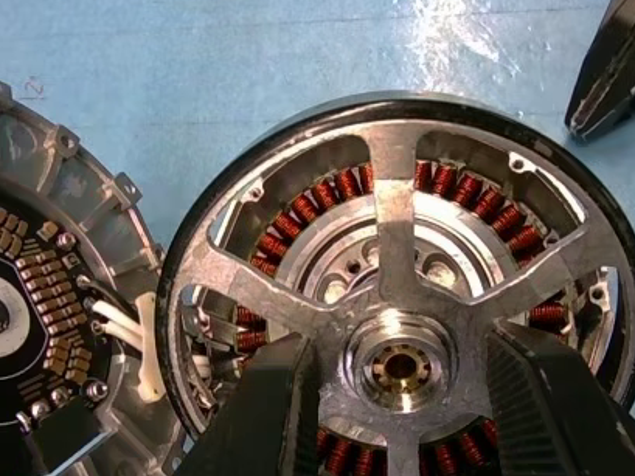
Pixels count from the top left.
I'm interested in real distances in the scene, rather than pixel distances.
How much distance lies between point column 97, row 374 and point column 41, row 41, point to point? I'd say 15.6 centimeters.
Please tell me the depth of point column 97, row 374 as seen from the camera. 12.2 centimeters, roughly.
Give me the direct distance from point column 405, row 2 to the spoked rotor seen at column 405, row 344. Somewhere around 14.1 centimeters.
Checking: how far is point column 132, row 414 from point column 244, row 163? About 5.7 centimeters apart.
